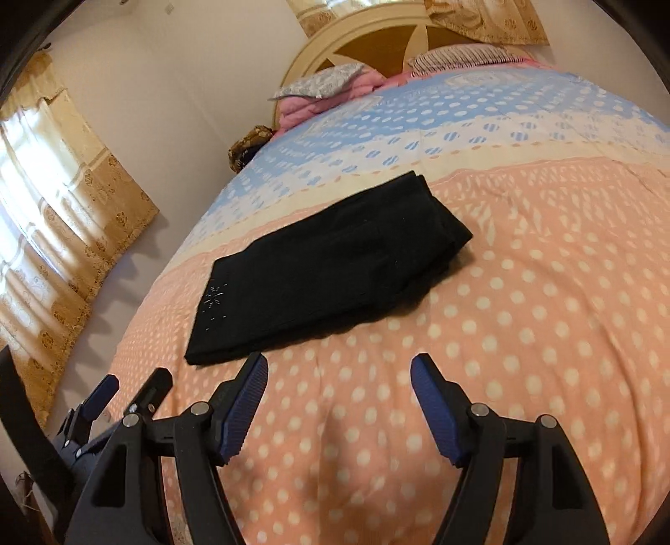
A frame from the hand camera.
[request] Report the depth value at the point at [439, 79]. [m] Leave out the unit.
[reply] 0.688
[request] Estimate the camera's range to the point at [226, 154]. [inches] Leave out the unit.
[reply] 69.3
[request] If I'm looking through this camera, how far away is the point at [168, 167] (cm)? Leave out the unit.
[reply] 131.3
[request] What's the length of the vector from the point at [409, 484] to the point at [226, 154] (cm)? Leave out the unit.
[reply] 224.3
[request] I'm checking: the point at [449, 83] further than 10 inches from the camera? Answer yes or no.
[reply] yes
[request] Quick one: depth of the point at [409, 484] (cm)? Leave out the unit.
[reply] 11.0
